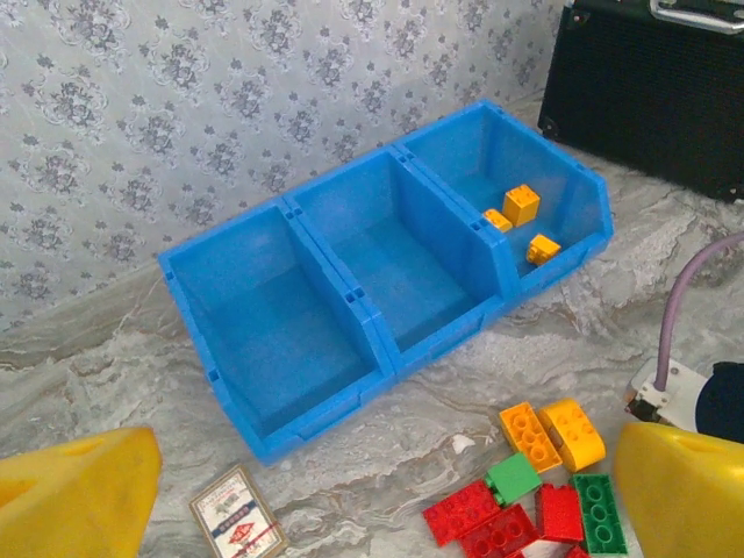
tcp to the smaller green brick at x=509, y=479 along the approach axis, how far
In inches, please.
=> 8.7 inches
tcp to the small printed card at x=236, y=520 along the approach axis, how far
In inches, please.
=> 8.4 inches
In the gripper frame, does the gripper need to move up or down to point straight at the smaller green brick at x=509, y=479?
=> Down
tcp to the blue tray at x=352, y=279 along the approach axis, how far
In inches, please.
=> 13.4 inches
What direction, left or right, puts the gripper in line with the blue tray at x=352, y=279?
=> Left
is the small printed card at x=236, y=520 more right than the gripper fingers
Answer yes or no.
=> No
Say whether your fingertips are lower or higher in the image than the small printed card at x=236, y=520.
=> Higher
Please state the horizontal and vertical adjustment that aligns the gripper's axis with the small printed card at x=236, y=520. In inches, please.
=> Left by 5.3 inches / down by 12.2 inches
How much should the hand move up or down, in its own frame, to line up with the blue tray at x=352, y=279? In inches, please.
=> Down by 4.9 inches
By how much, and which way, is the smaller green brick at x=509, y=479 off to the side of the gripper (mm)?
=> Right by 114 millimetres
